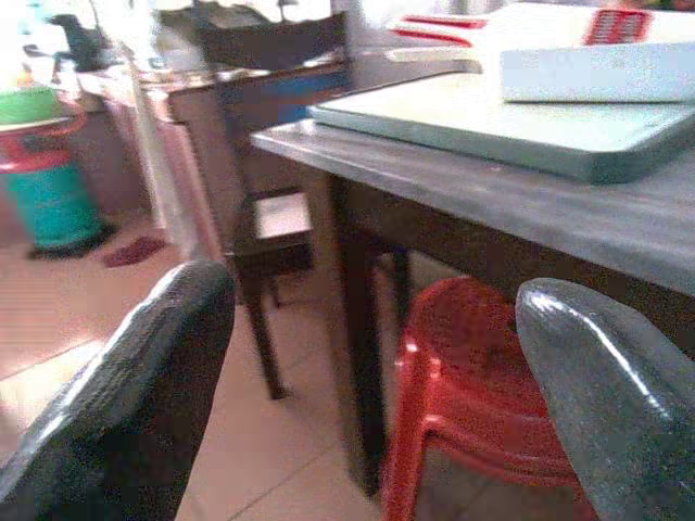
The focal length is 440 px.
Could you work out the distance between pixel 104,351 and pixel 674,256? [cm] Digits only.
25.1
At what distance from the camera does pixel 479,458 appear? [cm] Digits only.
50.3
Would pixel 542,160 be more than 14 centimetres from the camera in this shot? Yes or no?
yes
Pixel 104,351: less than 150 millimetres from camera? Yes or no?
yes
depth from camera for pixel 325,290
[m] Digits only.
0.639
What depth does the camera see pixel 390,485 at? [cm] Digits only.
68.1
